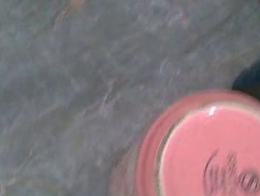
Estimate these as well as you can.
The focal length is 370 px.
Question: Quick check: how far is point <112, 5> from the pink mug at pixel <208, 191>?
(A) 0.405 m (B) 0.094 m (C) 0.842 m (D) 0.195 m
Answer: D

Question: How much distance separates the camera from the pink mug at pixel <208, 191>?
(A) 0.328 m (B) 0.160 m
Answer: B

Question: From where this photo was taken, how far away is point <112, 5>?
(A) 0.310 m (B) 0.145 m
Answer: A

Question: Does point <251, 29> or point <4, 188> sit farther from the camera?
(A) point <251, 29> (B) point <4, 188>
Answer: A

Question: Give the depth of point <219, 108> relative to the camera.
(A) 0.168 m (B) 0.368 m
Answer: A

Question: Looking at this photo, what's the depth of point <139, 92>?
(A) 0.136 m (B) 0.064 m (C) 0.291 m (D) 0.621 m
Answer: C

Question: Let me know the depth of point <123, 94>.
(A) 0.905 m (B) 0.288 m (C) 0.510 m
Answer: B

Question: how far is point <219, 108> from point <139, 92> in real life
(A) 0.223 m (B) 0.127 m
Answer: B

